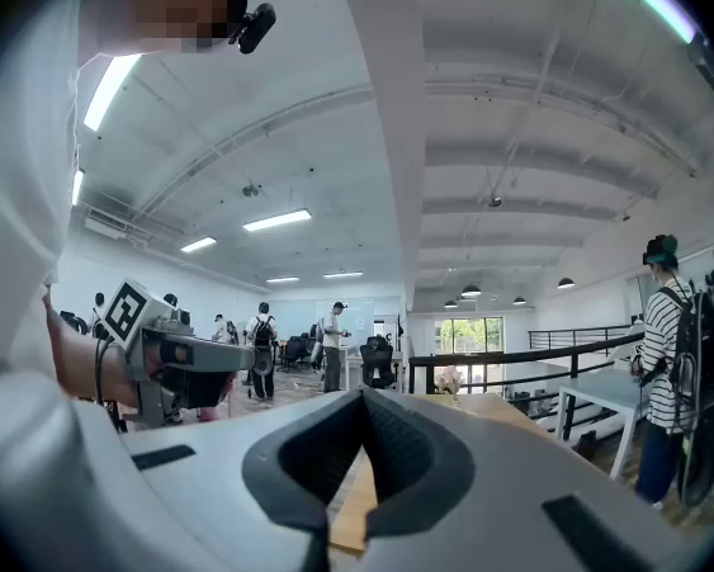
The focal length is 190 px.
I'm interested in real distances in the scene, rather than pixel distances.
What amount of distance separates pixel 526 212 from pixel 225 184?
606.2 centimetres

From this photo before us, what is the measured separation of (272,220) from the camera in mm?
2692

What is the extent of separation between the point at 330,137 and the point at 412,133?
2034 mm

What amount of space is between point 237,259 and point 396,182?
237.22 inches

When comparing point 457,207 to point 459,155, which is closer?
point 459,155

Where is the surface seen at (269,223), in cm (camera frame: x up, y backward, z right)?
(97.4, -278.0, -135.8)

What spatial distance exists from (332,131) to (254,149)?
1.178 m

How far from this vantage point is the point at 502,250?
16.159ft

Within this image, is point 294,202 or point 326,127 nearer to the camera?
point 326,127

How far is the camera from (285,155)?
248.6 centimetres

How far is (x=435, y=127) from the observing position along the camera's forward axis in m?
1.973

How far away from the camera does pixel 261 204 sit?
3.600 meters

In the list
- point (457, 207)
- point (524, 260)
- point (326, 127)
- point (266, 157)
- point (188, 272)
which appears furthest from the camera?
point (524, 260)

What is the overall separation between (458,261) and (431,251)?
3.850ft

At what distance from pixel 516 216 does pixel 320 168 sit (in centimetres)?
440.5

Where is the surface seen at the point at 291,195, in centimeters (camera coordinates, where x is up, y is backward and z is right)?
(172.1, -338.8, -125.5)

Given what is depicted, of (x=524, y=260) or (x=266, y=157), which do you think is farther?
(x=524, y=260)

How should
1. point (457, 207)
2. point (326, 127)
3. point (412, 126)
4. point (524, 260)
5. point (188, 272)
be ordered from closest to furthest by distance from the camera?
point (412, 126), point (326, 127), point (457, 207), point (188, 272), point (524, 260)

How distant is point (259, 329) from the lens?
10.157 feet

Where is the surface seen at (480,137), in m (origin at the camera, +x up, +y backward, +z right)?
(2.054, -1.966, 1.646)

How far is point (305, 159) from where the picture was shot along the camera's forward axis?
2596 mm

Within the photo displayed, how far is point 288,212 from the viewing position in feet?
8.441

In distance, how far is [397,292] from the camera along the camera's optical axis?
575.8cm
